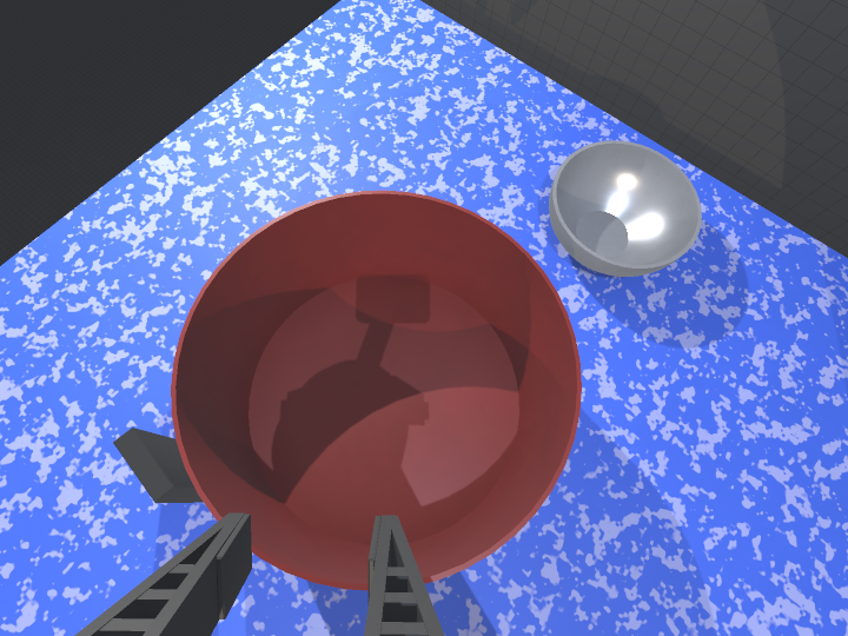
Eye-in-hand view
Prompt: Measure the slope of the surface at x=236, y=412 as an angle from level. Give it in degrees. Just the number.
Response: 81

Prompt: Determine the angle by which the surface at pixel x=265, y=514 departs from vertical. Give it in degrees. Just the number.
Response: 6

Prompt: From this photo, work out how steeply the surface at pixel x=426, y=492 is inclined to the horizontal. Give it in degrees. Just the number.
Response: 0

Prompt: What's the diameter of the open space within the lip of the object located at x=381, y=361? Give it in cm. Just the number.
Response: 24

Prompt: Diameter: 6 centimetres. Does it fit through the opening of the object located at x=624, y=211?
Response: Yes

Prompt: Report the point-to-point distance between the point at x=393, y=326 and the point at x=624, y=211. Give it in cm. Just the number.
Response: 26

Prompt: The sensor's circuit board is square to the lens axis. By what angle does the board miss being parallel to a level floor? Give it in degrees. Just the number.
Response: 21

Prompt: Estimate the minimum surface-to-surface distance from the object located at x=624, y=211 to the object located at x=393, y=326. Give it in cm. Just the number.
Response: 8

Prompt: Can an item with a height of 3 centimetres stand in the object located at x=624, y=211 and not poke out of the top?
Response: Yes

